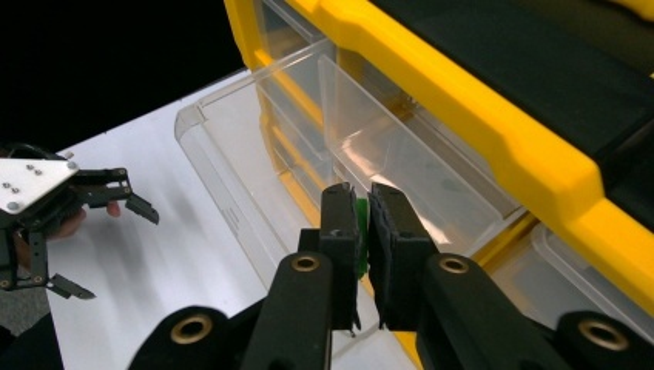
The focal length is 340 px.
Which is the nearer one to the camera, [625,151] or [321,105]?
[625,151]

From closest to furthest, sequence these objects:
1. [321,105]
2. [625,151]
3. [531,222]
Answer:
1. [625,151]
2. [531,222]
3. [321,105]

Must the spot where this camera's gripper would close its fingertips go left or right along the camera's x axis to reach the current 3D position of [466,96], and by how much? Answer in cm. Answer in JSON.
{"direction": "right", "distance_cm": 4.0}

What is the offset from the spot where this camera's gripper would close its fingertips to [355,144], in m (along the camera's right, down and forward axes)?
(0.008, -0.030, 0.078)

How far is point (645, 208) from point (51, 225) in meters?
0.432

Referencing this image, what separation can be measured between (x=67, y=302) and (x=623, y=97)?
52.7cm

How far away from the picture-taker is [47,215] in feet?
1.043

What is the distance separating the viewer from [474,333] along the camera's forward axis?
5.0cm

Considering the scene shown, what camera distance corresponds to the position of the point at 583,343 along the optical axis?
51 millimetres

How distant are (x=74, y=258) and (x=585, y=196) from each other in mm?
523

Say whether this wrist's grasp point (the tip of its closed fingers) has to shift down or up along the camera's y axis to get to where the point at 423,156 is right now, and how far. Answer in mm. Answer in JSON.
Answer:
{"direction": "up", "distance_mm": 18}

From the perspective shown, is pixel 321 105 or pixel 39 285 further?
pixel 39 285

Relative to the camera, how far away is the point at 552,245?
111 millimetres

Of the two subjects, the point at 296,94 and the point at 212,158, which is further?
the point at 296,94

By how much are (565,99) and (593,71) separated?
0.020 metres

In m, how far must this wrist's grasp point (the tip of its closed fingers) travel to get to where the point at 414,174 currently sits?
0.055

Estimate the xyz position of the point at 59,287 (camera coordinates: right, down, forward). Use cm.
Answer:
(-24.7, 9.5, 30.8)

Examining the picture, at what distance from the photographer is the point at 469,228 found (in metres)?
0.137

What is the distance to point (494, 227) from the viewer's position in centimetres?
11.3

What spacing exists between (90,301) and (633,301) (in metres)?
0.487

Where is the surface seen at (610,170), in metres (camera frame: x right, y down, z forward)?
(0.087, -0.004, 0.102)

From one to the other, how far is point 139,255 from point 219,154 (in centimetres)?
36.4

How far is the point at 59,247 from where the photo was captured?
1.425 feet

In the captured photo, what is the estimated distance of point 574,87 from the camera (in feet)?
0.379

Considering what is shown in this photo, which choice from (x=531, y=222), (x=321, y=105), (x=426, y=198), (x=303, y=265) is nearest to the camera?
(x=303, y=265)

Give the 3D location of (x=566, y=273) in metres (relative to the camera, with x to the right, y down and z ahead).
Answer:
(0.081, 0.030, 0.112)

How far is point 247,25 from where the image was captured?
25.7 centimetres
